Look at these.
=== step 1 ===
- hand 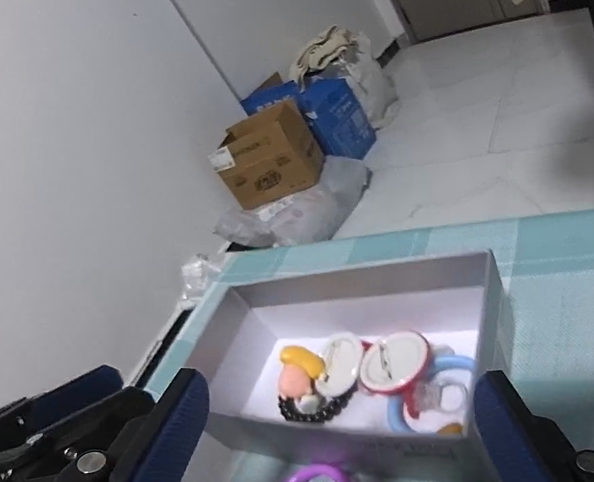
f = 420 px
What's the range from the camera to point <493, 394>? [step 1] Roughly 8.9 cm.
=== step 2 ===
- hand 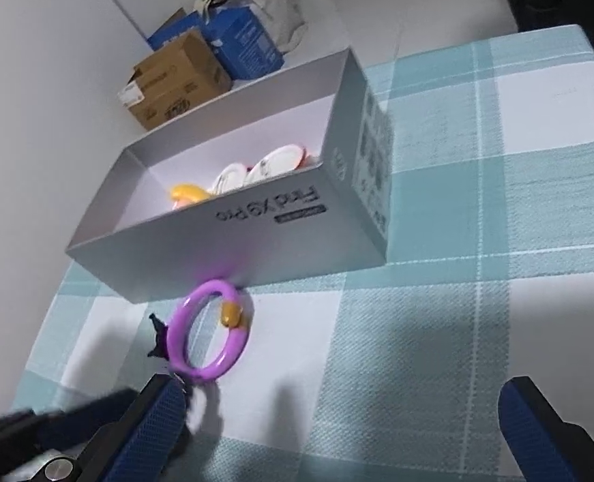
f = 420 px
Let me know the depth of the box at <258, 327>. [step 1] Roughly 30.4 cm.
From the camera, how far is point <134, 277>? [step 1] Roughly 108.6 cm.
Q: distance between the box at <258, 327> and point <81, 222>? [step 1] Roughly 86.6 cm.
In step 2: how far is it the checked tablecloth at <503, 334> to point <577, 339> Roughly 2.8 cm.
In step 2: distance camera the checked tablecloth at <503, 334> Roughly 13.5 cm.
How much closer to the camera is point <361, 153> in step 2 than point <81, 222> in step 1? 79.8 cm.
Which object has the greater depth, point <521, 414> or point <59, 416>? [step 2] Point <59, 416>.
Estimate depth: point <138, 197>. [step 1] Roughly 110.5 cm.
